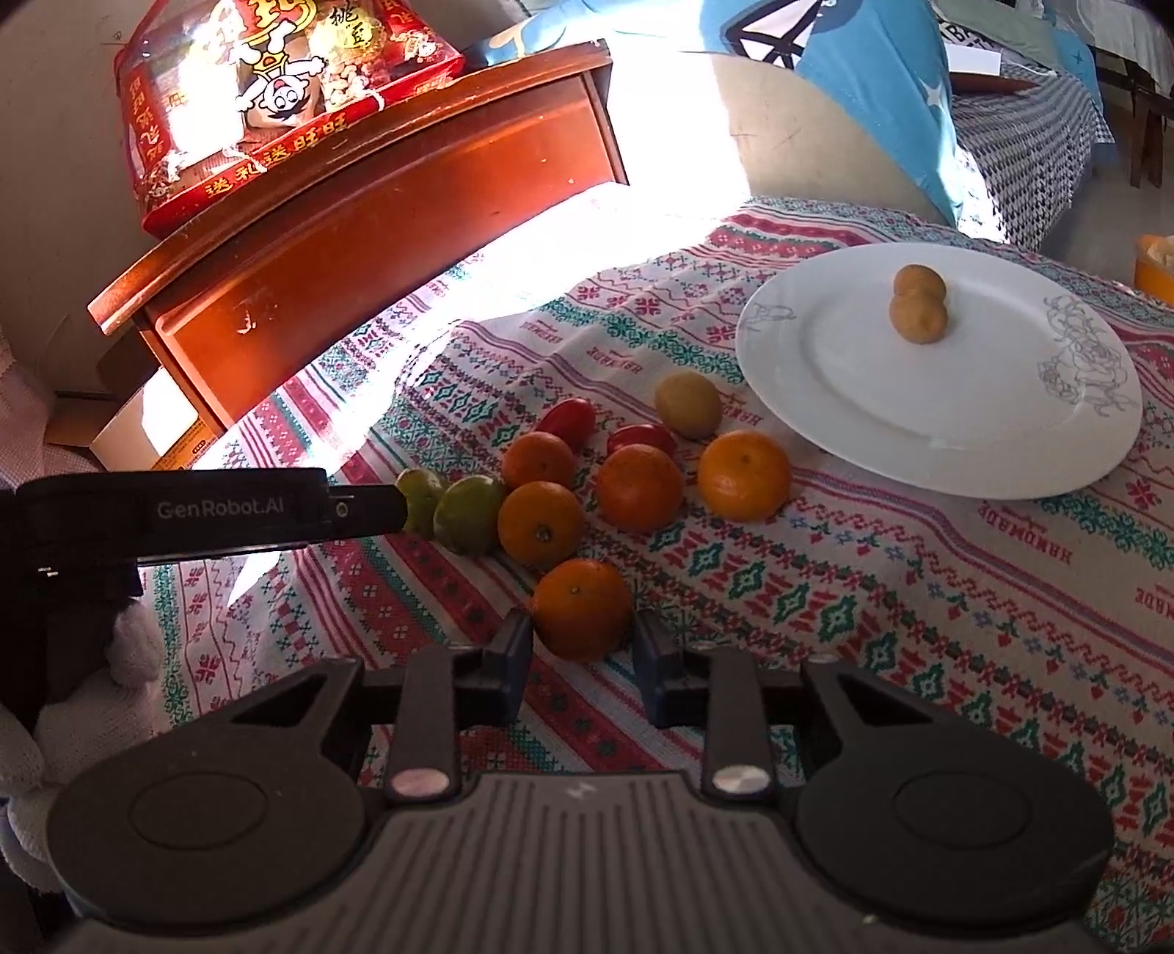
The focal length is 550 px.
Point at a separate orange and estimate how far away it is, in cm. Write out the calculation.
Pixel: (743, 472)
Edges: (698, 476), (791, 476)
Size in the image = 791 - 698 = 93 px
True size ≈ 3.2 cm
Distance = focal length · true size / size in the image = 550 · 3.2 / 93 = 18.9 cm
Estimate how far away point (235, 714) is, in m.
0.065
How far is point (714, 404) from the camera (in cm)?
21.7
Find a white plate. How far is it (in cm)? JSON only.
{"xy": [1025, 402], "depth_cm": 17.2}
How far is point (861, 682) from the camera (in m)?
0.076
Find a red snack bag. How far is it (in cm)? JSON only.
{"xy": [226, 87], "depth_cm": 35.6}
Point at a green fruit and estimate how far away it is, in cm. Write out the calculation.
Pixel: (462, 521)
Edges: (461, 554), (475, 475)
Size in the image = √((475 - 461)² + (554 - 475)²) = 80 px
True size ≈ 3.1 cm
Distance = focal length · true size / size in the image = 550 · 3.1 / 80 = 21.3 cm
